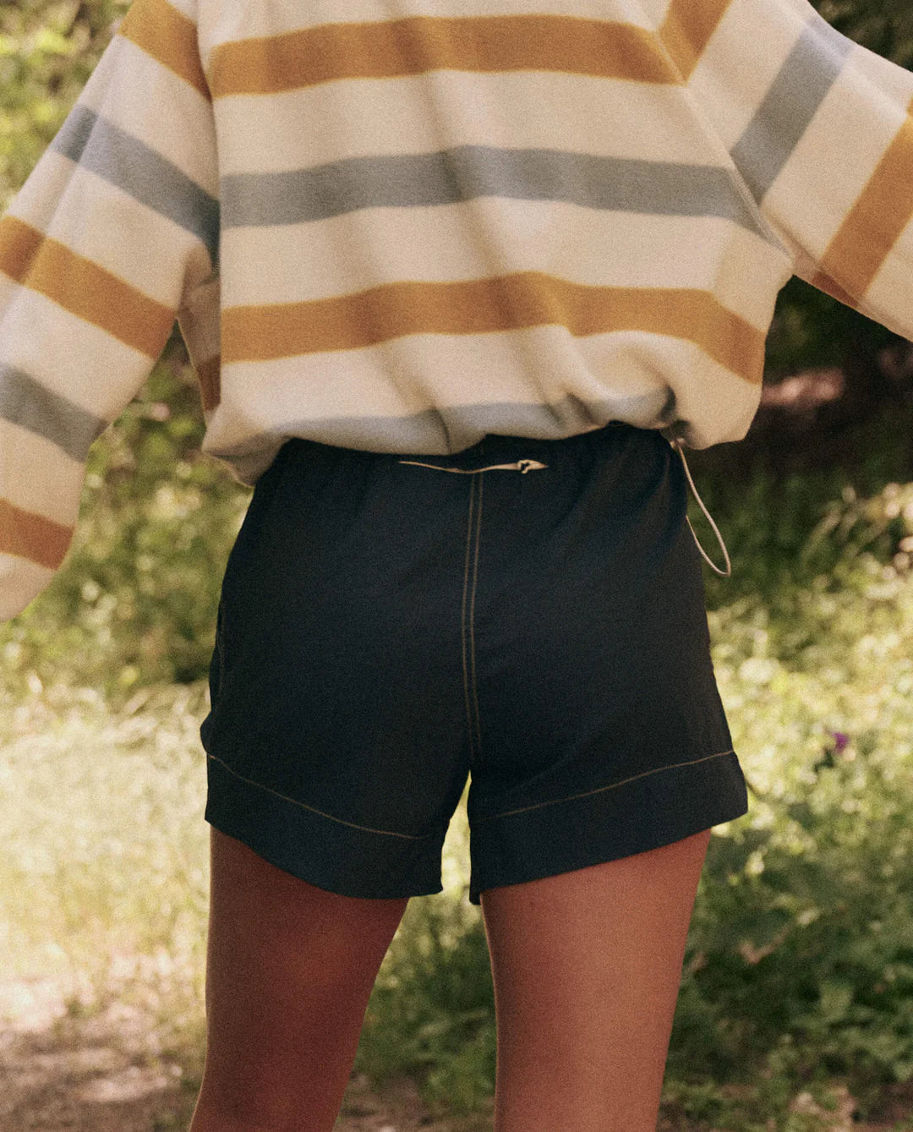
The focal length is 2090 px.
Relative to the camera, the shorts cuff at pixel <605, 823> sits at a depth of 1.5 meters.
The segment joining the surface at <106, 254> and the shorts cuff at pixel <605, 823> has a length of 0.6 meters.
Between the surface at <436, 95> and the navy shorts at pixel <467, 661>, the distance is 0.4 meters.
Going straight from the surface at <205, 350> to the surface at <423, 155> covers 0.3 meters.
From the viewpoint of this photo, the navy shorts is 1.5 meters away.
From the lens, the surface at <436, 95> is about 1.5 meters away.
